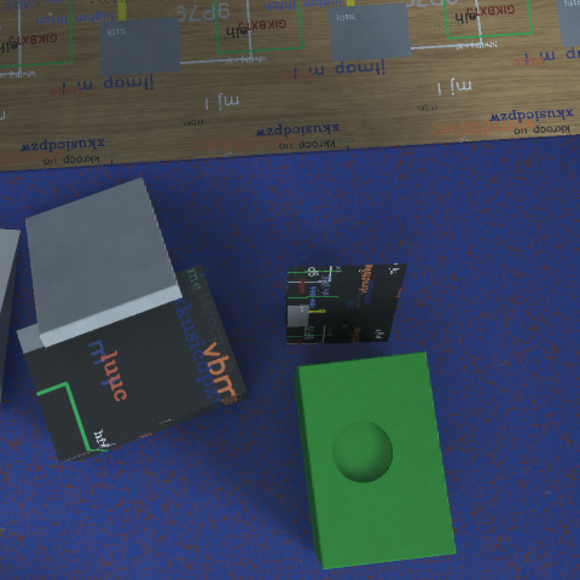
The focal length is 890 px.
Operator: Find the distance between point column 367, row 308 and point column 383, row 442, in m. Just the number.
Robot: 0.063
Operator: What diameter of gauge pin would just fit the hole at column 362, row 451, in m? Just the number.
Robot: 0.024
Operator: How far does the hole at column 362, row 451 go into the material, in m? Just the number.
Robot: 0.004
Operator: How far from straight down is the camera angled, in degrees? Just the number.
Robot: 11
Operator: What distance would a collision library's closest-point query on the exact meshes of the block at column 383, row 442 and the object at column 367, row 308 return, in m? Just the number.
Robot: 0.012
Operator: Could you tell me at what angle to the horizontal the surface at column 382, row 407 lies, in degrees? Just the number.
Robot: 0
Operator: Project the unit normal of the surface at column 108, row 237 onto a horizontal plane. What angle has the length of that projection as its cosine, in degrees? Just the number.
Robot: 50
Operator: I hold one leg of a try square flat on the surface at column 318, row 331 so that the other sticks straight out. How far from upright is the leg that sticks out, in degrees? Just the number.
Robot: 72
